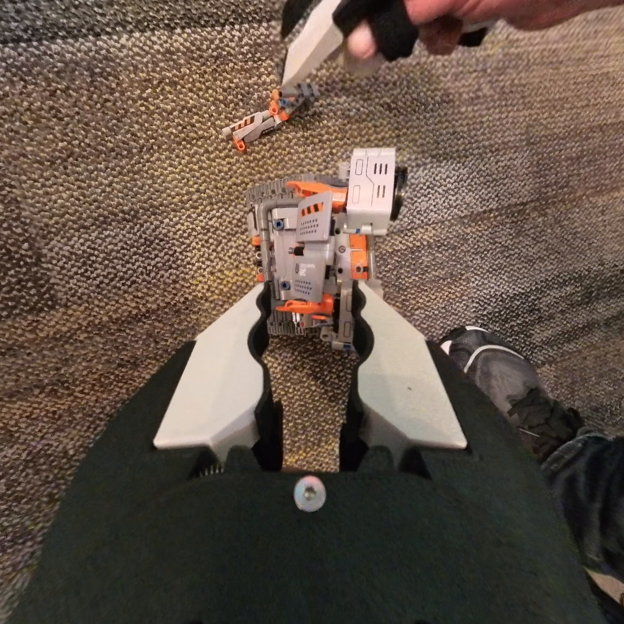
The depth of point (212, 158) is 296 mm.
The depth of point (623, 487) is 226 mm.
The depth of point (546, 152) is 380 mm.
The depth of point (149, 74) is 275 mm.
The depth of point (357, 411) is 71 mm.
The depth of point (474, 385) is 76 mm.
